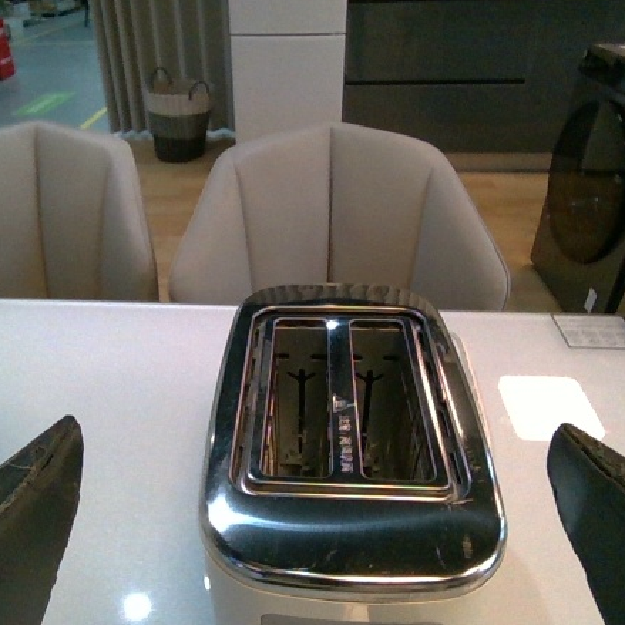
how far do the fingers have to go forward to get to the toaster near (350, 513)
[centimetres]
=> 10.9 cm.
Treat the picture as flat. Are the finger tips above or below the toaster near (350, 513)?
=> Above.
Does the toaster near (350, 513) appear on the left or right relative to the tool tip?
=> Right.
